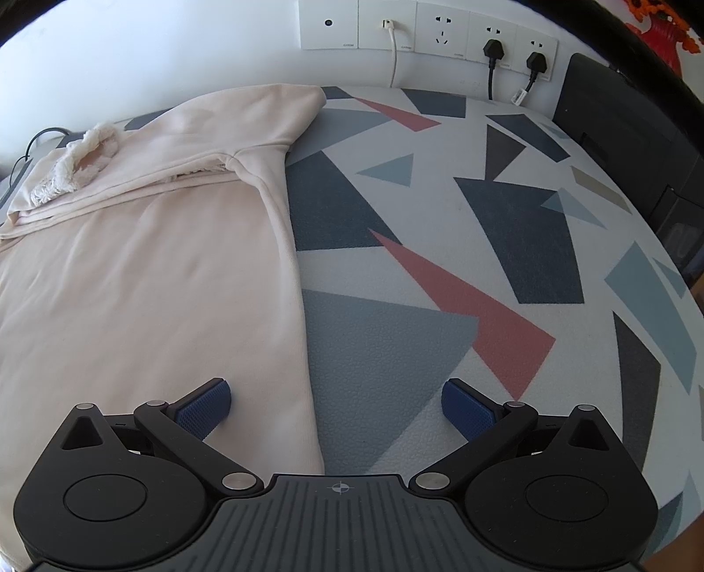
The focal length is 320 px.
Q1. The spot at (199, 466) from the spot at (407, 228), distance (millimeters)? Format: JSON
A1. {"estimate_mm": 200}

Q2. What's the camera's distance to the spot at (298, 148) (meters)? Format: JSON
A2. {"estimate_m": 0.295}

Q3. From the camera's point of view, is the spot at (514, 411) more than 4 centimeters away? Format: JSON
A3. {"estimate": true}

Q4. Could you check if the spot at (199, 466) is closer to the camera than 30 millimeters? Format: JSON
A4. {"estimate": false}

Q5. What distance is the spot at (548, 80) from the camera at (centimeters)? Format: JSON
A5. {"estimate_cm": 38.0}

